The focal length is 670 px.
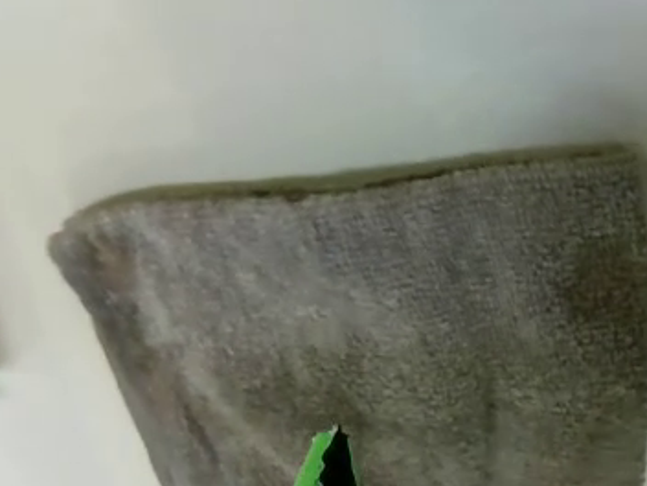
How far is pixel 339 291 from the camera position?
16.0cm

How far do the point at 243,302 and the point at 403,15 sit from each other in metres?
0.082

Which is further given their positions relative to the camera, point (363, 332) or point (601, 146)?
point (363, 332)

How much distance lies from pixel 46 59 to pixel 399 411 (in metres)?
0.140

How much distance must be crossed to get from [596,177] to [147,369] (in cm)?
13.8

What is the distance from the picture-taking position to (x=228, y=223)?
16.3cm

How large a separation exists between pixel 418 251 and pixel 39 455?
0.644 ft

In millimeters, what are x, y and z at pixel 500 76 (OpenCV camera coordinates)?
(38, -36, 139)

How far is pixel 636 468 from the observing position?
0.514 feet

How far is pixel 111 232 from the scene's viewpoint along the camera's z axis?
17.9cm

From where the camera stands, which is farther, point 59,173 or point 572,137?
point 59,173

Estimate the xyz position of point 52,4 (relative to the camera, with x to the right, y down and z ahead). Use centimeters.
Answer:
(-7.9, -6.7, 17.3)

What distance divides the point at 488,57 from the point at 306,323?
78mm

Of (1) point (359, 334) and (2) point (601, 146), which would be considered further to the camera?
(1) point (359, 334)

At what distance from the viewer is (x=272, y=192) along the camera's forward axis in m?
0.170

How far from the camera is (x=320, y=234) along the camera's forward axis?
15.5 cm

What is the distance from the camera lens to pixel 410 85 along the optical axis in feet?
0.482

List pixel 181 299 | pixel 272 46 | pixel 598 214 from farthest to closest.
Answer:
pixel 181 299 > pixel 272 46 > pixel 598 214

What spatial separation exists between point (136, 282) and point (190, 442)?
5.5cm

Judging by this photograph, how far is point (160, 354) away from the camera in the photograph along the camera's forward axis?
0.628 ft

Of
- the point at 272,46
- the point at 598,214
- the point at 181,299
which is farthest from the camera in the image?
the point at 181,299

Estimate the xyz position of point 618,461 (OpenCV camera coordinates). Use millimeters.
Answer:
(74, 56, 154)

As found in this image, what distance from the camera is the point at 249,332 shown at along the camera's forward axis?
0.175 metres
